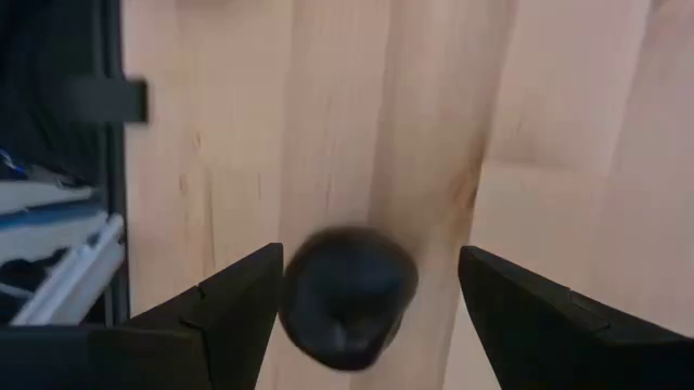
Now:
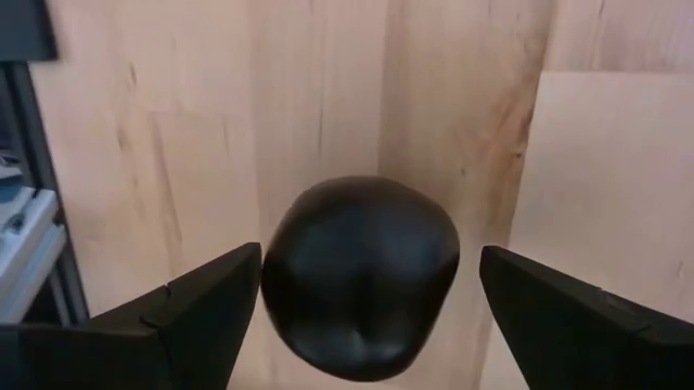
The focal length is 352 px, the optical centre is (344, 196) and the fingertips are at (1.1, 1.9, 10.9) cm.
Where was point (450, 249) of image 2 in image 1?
[410, 282]
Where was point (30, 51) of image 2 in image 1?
[127, 115]
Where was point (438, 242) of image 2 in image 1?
[403, 276]
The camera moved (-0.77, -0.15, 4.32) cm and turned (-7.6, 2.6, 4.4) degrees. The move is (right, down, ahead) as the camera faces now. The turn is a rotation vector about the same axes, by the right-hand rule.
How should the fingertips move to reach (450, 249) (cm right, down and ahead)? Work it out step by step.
In image 1: (410, 282)
Lens distortion: small
With the camera's turn undone = (410, 282) rotated by (7.6, -2.6, -4.4) degrees = (397, 229)
Disparity in x = 397 - 450 = -53 px
Pixels from centre = 397 - 344 = 53 px
Depth = (focal length * move right - pixels from centre * move ahead) / disparity = (352 * (-0.77) - 53 * 4.32) / (-53) = (-271.04 - 228.96) / (-53) = -500 / (-53) = 9.4 cm
Right of the camera = (x - centre x) * depth / focal length = (450 - 344) * 9.4 / 352 = 2.8 cm
Down from the camera = (y - centre y) * depth / focal length = (249 - 196) * 9.4 / 352 = 1.4 cm
From the fingertips = (right, down, depth) - fingertips = (2.8, 1.4, 9.4) - (1.1, 1.9, 10.9) = (1.7, -0.5, -1.5) cm
Is that point where the fingertips would close? yes
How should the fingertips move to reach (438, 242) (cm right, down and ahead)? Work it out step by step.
In image 1: (403, 276)
Lens distortion: small
With the camera's turn undone = (403, 276) rotated by (7.6, -2.6, -4.4) degrees = (390, 224)
Disparity in x = 390 - 438 = -48 px
Pixels from centre = 390 - 344 = 46 px
Depth = (focal length * move right - pixels from centre * move ahead) / disparity = (352 * (-0.77) - 46 * 4.32) / (-48) = (-271.04 - 198.72) / (-48) = -469.76 / (-48) = 9.8 cm
Right of the camera = (x - centre x) * depth / focal length = (438 - 344) * 9.8 / 352 = 2.6 cm
Down from the camera = (y - centre y) * depth / focal length = (242 - 196) * 9.8 / 352 = 1.3 cm
From the fingertips = (right, down, depth) - fingertips = (2.6, 1.3, 9.8) - (1.1, 1.9, 10.9) = (1.5, -0.6, -1.1) cm
Is that point where the fingertips would close? yes
